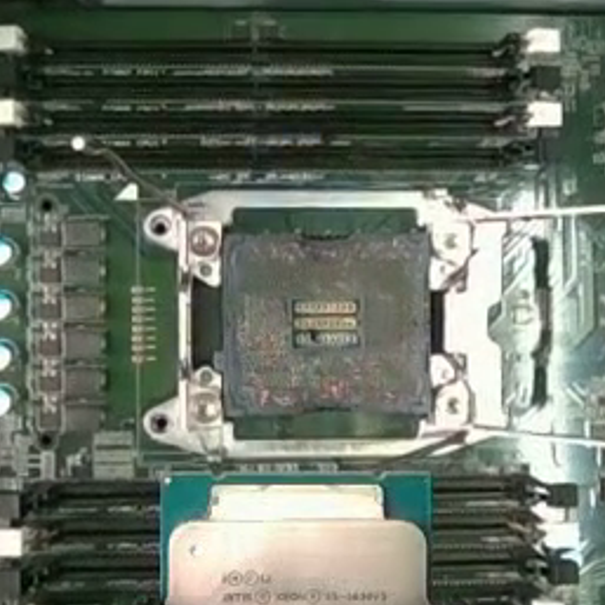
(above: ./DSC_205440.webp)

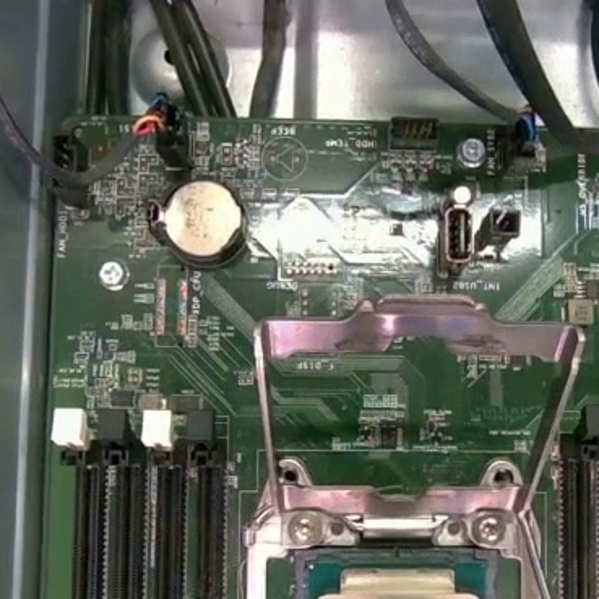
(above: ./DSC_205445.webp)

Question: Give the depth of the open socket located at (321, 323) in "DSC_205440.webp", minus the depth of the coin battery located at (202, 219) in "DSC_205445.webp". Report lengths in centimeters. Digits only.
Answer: 10.0

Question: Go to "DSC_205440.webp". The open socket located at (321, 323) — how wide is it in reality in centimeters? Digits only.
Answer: 8.6

